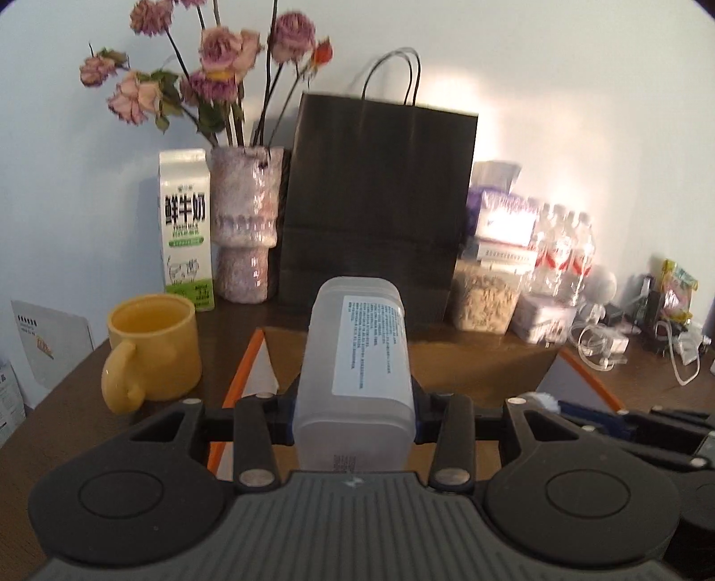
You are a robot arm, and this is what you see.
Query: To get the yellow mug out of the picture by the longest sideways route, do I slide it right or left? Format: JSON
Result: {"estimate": "right"}
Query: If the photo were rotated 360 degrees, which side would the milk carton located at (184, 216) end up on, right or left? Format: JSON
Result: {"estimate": "left"}
